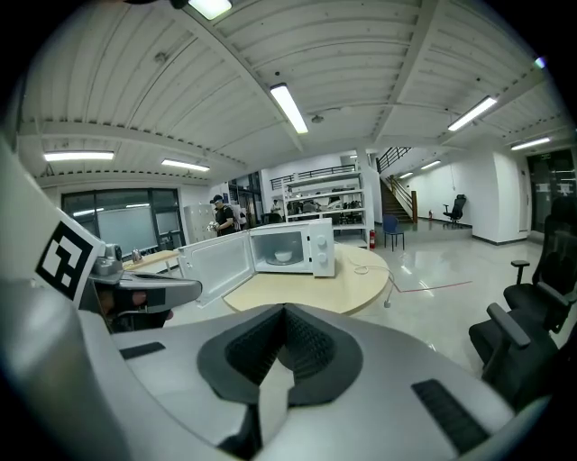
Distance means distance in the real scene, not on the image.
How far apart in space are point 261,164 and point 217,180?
183.6 centimetres

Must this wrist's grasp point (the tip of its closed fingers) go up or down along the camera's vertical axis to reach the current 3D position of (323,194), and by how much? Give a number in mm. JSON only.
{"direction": "up", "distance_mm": 1061}

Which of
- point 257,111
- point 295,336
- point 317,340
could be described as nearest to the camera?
point 317,340

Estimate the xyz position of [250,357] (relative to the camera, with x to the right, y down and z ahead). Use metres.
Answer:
(-0.022, 0.074, 0.066)

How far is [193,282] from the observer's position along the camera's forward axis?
0.16m

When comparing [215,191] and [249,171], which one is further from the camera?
[215,191]

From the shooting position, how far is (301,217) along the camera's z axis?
3.63m

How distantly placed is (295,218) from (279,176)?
2499 mm

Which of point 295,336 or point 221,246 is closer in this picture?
point 295,336

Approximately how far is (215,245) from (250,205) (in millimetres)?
4989

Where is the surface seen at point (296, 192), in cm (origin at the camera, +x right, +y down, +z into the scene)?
(28.9, -127.2, 377.5)

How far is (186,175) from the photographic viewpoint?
12.065ft

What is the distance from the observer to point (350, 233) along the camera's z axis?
154.84 inches

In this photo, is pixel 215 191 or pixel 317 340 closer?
pixel 317 340

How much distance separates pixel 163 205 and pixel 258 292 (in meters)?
5.03

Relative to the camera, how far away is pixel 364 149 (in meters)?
2.88

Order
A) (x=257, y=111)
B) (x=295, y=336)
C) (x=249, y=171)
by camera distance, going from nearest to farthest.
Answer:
(x=295, y=336), (x=257, y=111), (x=249, y=171)

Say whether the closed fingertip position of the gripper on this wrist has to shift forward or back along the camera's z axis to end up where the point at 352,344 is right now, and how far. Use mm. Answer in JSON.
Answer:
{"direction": "back", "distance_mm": 54}

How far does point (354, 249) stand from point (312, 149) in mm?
3495

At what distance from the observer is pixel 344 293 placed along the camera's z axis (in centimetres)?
47.0

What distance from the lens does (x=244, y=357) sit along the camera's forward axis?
0.06 m

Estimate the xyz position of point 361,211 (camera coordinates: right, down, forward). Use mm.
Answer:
(1964, -666, 3238)

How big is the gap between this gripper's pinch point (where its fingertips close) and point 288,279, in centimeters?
56.8

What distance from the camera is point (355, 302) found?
41.2 cm

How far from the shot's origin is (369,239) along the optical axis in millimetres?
2920

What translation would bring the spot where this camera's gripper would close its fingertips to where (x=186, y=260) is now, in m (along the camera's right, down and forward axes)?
(-0.343, 0.031, 0.308)

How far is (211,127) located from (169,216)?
332.8cm
